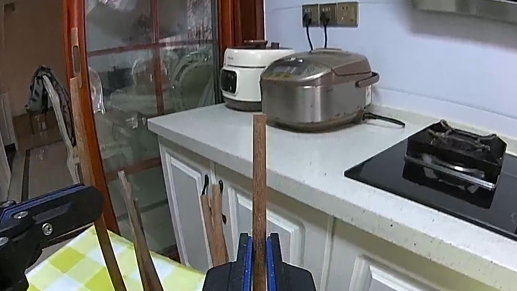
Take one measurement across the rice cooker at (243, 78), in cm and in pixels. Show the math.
True span ~ 28.4 cm
Edges: (227, 106), (266, 41)
Apparent span = sqrt((266 - 227)**2 + (106 - 41)**2) = 76 px
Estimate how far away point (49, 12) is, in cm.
351.4
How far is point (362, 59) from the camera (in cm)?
80.3
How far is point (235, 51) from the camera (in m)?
0.991
